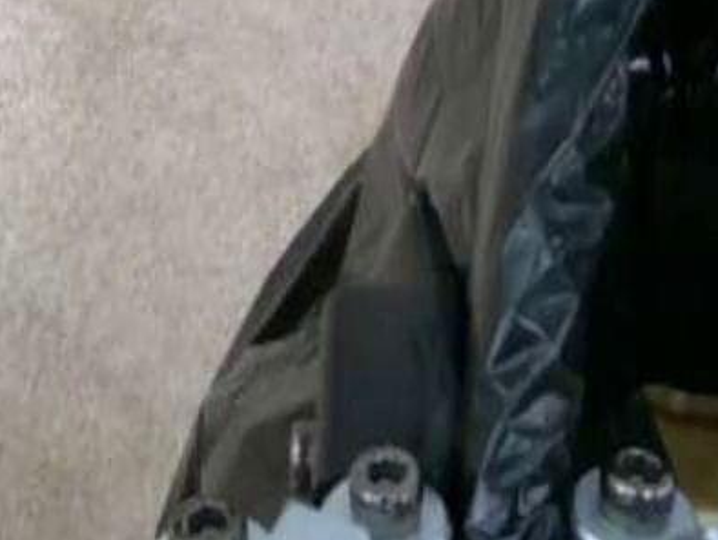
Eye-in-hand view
Report the depth value at pixel <113, 4>. Report lengths in inches. Roughly is fine. Say it as you would aloud. -> twenty-four inches
distance from camera to pixel <192, 239>, in inches? Roughly is fine. Say it as you would aloud. -> twenty-two inches
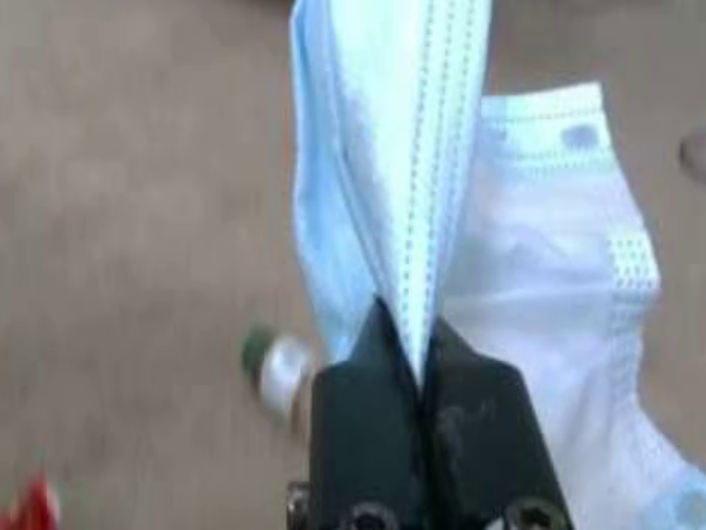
Report the depth value at the pale blue face mask at pixel <405, 92>. Report lengths in inches. Roughly is fine. Say it as you would aloud. -> five inches
distance from camera to pixel <39, 89>, in inches? Roughly is fine. Say it as you would aloud. -> fifty-one inches
